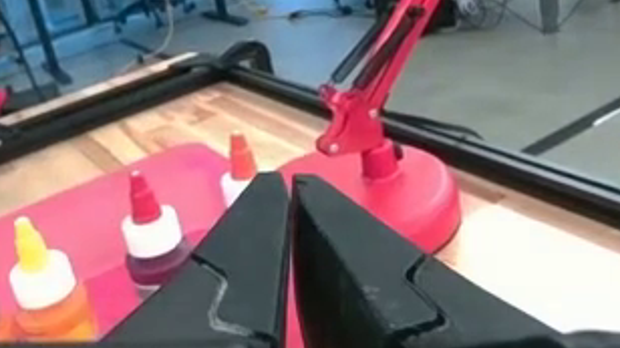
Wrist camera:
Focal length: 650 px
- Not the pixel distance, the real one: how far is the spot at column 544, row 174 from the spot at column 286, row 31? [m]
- 3.382 m.
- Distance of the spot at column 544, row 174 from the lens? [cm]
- 46.1 cm.
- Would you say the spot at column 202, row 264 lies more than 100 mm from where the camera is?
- No.
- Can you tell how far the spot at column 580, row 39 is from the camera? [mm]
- 2913 mm.
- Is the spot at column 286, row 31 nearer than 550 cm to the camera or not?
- Yes.
